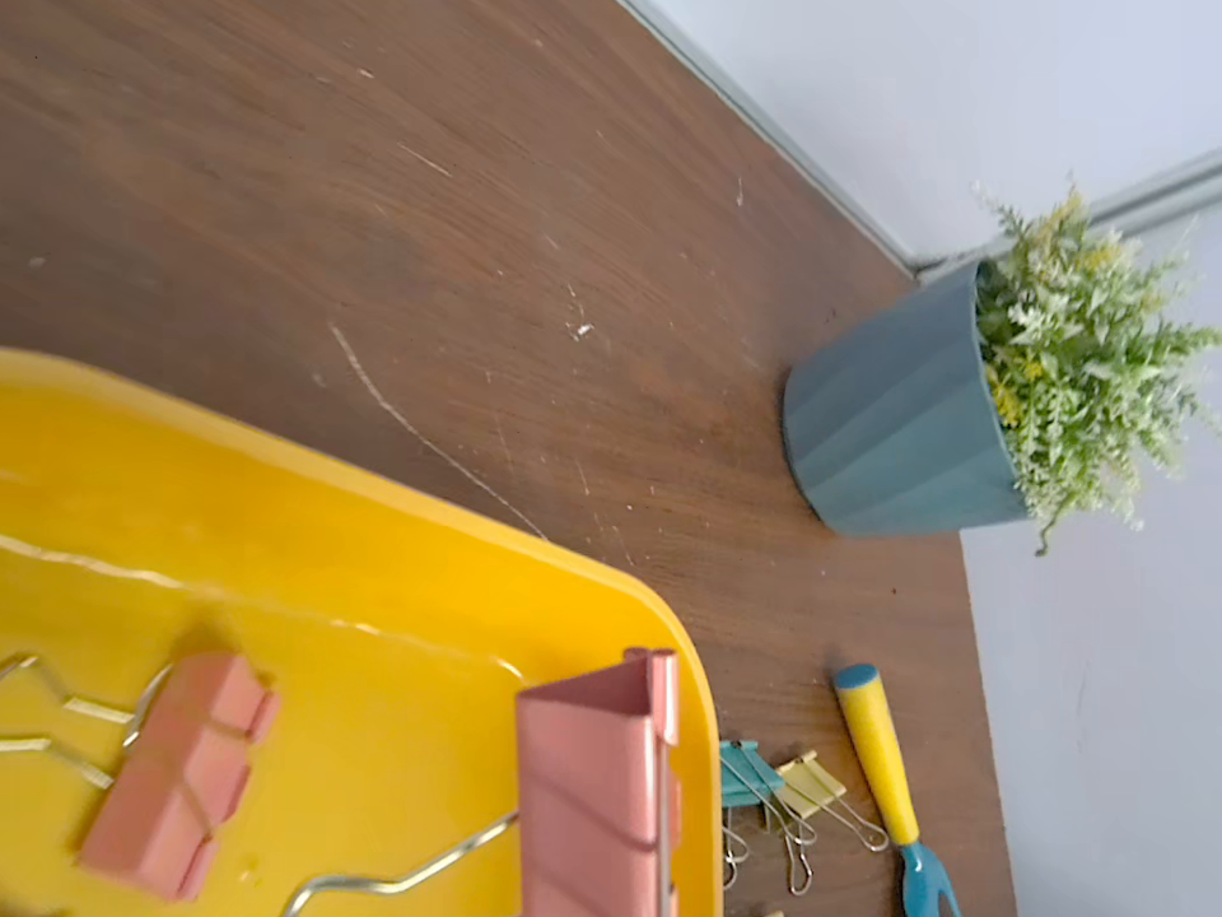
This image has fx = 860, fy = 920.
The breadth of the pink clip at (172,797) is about 3 cm.
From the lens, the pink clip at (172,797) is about 20 cm away.
